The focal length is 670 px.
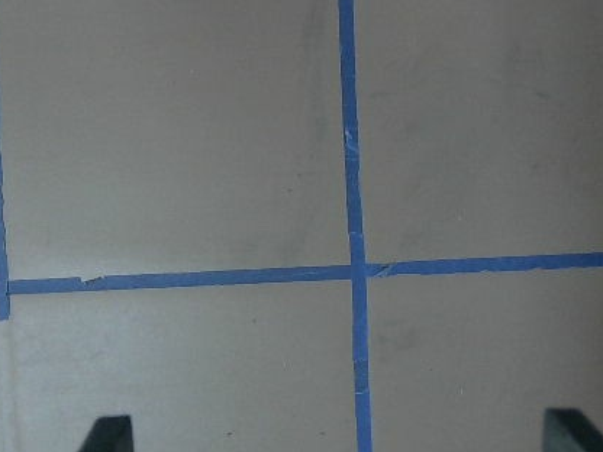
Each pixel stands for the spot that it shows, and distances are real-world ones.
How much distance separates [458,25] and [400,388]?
0.828 feet

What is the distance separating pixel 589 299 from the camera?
0.47 m

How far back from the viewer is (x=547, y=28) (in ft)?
1.48

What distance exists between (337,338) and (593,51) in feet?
0.86

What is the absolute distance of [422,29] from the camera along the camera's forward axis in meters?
0.45

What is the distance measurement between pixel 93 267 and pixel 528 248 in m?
0.30

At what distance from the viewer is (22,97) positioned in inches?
17.72

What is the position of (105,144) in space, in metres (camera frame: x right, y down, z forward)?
(-0.134, -0.056, 0.455)

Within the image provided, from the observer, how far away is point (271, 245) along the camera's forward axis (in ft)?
1.52

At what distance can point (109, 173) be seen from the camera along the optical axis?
1.499 feet

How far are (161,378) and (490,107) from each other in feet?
0.96

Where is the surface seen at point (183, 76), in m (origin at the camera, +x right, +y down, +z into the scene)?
(-0.080, -0.102, 0.451)

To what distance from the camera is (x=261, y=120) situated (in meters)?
0.46

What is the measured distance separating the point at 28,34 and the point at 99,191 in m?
0.12

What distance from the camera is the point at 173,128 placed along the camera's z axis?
1.491 ft

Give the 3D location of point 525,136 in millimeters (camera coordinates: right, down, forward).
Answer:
(152, -61, 460)

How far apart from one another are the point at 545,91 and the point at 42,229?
35.6 cm

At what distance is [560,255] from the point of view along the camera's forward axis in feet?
1.54
